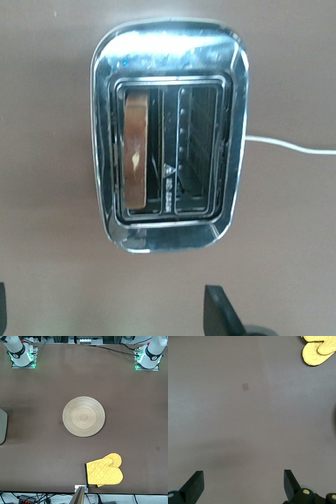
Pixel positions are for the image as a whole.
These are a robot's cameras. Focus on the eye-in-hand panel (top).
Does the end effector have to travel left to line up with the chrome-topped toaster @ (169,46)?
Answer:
nope
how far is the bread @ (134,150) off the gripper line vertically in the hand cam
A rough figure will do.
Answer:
up 6 centimetres
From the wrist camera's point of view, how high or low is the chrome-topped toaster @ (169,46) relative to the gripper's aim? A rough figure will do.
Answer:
up 15 centimetres
